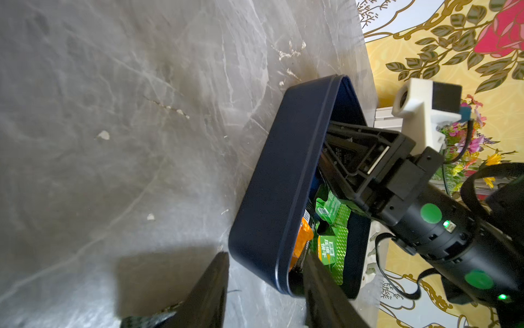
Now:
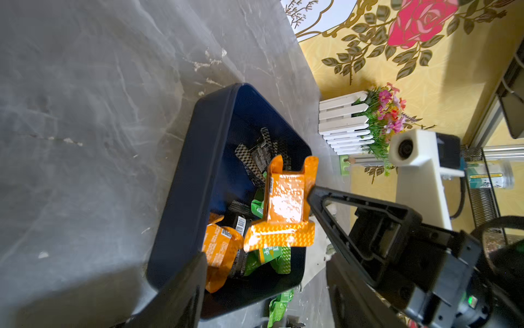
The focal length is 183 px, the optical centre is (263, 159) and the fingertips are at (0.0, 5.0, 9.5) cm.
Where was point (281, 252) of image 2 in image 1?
[336, 260]
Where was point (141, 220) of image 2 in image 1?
[223, 200]
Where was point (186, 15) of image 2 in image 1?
[279, 3]
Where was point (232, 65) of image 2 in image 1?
[309, 59]
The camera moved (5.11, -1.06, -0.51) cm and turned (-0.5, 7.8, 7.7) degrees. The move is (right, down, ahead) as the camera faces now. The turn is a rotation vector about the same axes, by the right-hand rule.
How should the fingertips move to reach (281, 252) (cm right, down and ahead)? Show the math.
Same point in image 1: (336, 260)
Lens distortion: small
Without the rotation = (336, 260) rotated by (0.5, -7.8, -7.7) degrees = (320, 245)
Shift in x = 320 - 281 = 39 px
Pixels from centre = 320 - 263 = 57 px
Depth = (focal length * move right - pixels from centre * move ahead) / shift = (183 * 5.11 - 57 * (-0.51)) / 39 = (935.13 - (-29.07)) / 39 = 964.2 / 39 = 24.7 cm
Right of the camera ~ 2.5 cm
Down from the camera ~ 11.8 cm
Offset = (right, down, depth) - fingertips = (2.5, 11.8, 24.7) - (0.0, 5.0, 9.5) = (2.5, 6.8, 15.2) cm
Between the fingers? no
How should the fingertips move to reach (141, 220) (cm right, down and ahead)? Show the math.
Same point in image 1: (223, 200)
Lens distortion: small
Without the rotation = (223, 200) rotated by (0.5, -7.8, -7.7) degrees = (202, 207)
Shift in x = 202 - 141 = 61 px
Pixels from centre = 202 - 263 = -61 px
Depth = (focal length * move right - pixels from centre * move ahead) / shift = (183 * 5.11 - (-61) * (-0.51)) / 61 = (935.13 - 31.11) / 61 = 904.02 / 61 = 14.8 cm
Right of the camera ~ -9.9 cm
Down from the camera ~ 4.6 cm
Offset = (right, down, depth) - fingertips = (-9.9, 4.6, 14.8) - (0.0, 5.0, 9.5) = (-9.9, -0.4, 5.3) cm
Between the fingers? no
